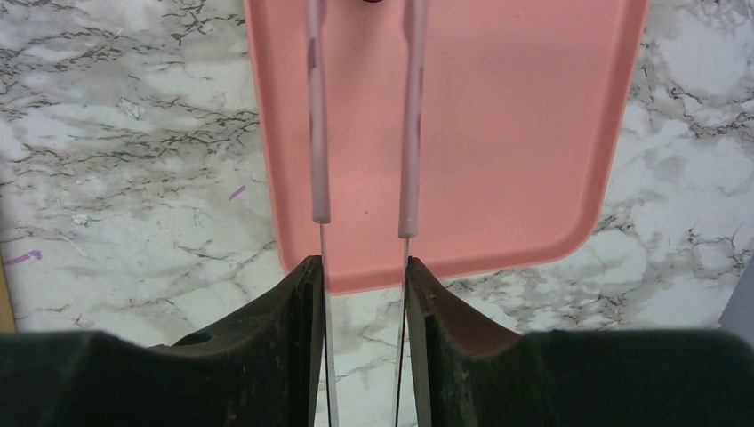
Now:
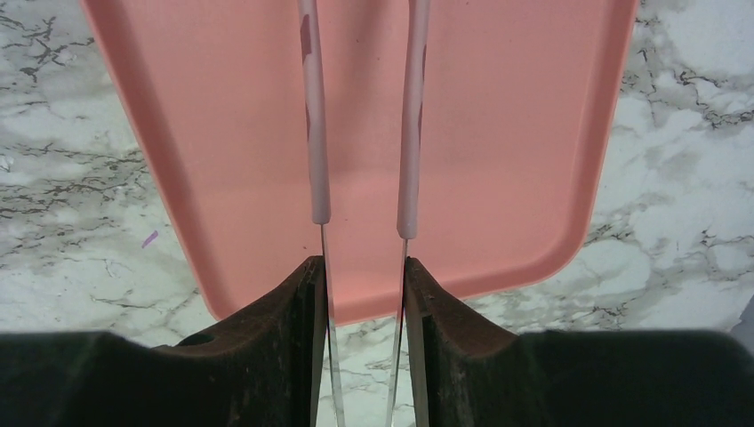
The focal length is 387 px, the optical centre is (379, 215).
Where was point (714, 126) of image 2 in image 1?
[697, 136]
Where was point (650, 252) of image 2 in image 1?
[646, 245]
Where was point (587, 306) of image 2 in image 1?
[593, 293]
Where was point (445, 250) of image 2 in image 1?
[480, 225]
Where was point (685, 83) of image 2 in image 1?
[675, 97]
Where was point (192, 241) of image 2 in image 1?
[275, 195]
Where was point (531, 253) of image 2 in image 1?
[550, 236]
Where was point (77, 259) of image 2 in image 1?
[172, 205]
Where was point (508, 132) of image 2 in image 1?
[539, 124]
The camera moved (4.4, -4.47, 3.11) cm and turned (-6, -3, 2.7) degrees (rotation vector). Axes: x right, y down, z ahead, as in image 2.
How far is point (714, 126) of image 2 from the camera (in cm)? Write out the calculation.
Same point in image 1: (697, 136)
Lens distortion: small
Corrected for the turn = (697, 136) rotated by (6, 3, -2.7) degrees = (738, 71)
Parallax in y = 71 − 126 = -55 px
Pixels from centre = 71 − 215 = -144 px
Depth = (focal length × move down − pixels from centre × move ahead) / parallax = (387 × (-4.47) − (-144) × 3.11) / (-55) = (-1729.89 − (-447.84)) / (-55) = -1282.05 / (-55) = 23.3 cm
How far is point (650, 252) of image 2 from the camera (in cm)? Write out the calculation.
Same point in image 1: (646, 245)
Lens distortion: small
Corrected for the turn = (646, 245) rotated by (6, 3, -2.7) degrees = (677, 191)
Parallax in y = 191 − 252 = -61 px
Pixels from centre = 191 − 215 = -24 px
Depth = (focal length × move down − pixels from centre × move ahead) / parallax = (387 × (-4.47) − (-24) × 3.11) / (-61) = (-1729.89 − (-74.64)) / (-61) = -1655.25 / (-61) = 27.1 cm
